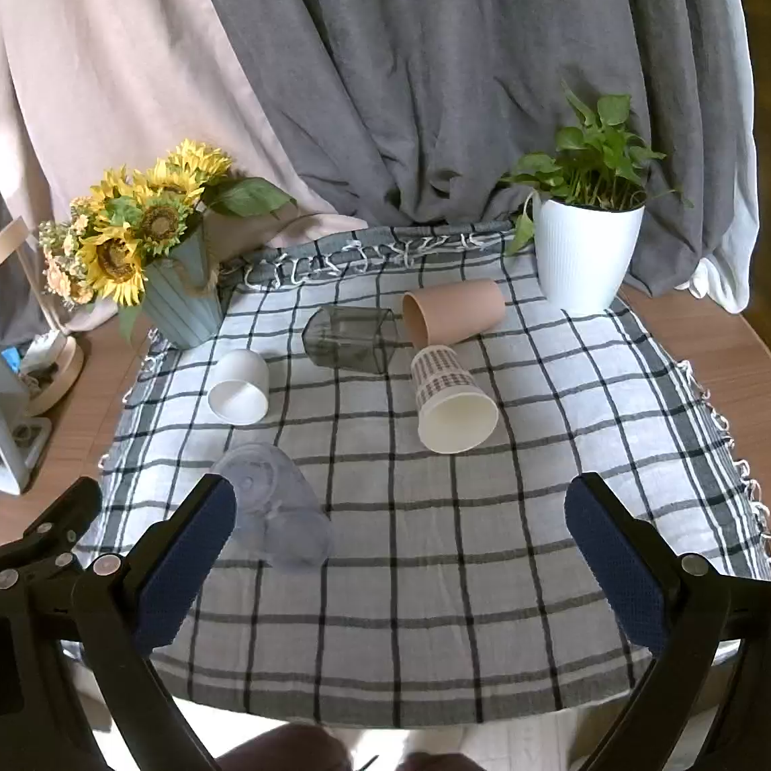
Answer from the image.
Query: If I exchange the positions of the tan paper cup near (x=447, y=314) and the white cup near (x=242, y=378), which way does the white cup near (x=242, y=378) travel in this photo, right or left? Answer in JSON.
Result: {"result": "right"}
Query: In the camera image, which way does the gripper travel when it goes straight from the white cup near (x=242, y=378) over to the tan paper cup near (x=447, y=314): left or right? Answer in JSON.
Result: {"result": "right"}
